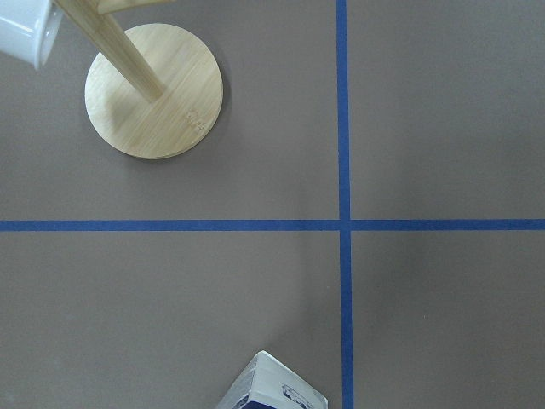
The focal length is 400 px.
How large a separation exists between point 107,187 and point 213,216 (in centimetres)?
10.5

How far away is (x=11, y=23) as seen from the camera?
0.784 feet

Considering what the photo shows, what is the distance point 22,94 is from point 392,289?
0.401m

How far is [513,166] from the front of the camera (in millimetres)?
365

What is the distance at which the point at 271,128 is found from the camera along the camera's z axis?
1.231ft

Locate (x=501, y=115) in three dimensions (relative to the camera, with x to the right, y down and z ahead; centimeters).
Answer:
(21.5, -8.5, 36.9)

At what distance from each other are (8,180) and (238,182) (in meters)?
0.222

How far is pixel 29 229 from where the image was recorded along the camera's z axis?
37.5 cm

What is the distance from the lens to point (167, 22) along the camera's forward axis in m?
0.388

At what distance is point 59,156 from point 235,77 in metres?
0.186

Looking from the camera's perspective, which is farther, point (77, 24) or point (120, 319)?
point (120, 319)

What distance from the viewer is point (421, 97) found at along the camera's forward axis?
14.69 inches

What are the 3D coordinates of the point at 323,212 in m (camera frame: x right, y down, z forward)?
(0.047, 0.006, 0.368)

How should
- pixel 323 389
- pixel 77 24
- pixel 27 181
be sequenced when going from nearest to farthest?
pixel 77 24 → pixel 323 389 → pixel 27 181

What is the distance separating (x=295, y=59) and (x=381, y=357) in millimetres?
288

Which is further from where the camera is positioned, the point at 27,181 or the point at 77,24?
the point at 27,181

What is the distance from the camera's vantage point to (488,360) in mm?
352

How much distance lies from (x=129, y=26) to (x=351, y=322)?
1.165ft

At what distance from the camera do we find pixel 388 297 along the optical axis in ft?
1.180

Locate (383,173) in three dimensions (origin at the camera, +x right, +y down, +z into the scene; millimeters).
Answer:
(104, -31, 369)

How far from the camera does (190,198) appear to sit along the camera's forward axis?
0.372 m

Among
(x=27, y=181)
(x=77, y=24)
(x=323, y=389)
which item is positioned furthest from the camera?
(x=27, y=181)

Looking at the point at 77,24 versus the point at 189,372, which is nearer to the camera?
the point at 77,24
